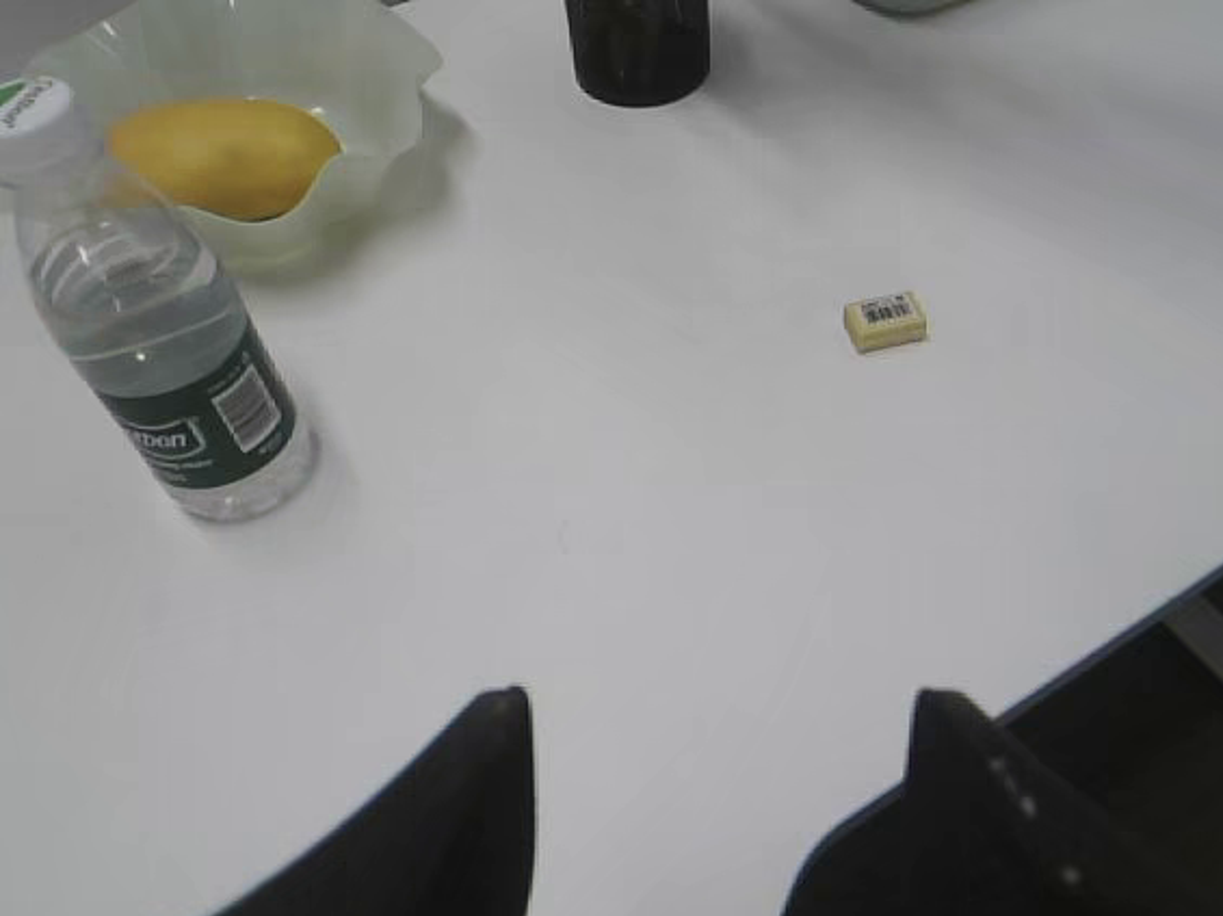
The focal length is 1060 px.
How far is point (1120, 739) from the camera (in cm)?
106.3
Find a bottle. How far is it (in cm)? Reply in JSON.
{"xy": [176, 347], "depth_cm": 35.9}
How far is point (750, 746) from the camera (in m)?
0.362
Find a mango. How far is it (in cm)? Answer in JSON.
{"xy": [217, 154], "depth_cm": 50.3}
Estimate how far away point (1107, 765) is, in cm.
104.6
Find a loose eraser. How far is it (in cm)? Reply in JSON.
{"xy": [890, 323], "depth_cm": 46.6}
